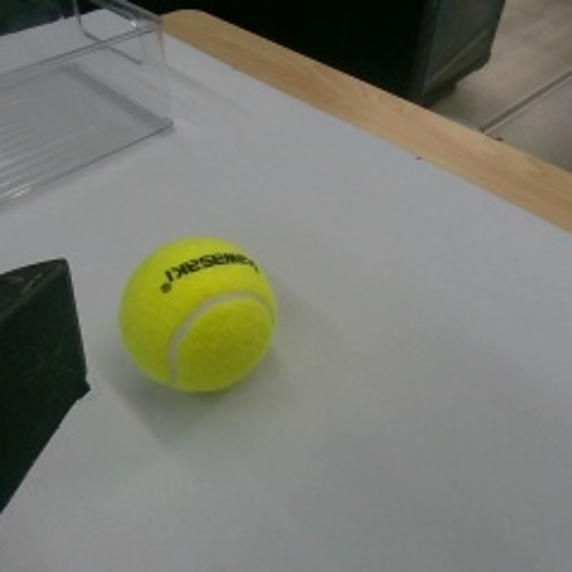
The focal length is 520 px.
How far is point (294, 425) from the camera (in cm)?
23.0
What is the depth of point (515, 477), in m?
0.216
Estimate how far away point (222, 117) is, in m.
0.406
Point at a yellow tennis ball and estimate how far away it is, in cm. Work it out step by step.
Location: (196, 318)
Opposite edges: (120, 314), (275, 314)
Size in the image = 275 - 120 = 155 px
True size ≈ 6.3 cm
Depth = focal length * true size / size in the image = 520 * 6.3 / 155 = 21.1 cm
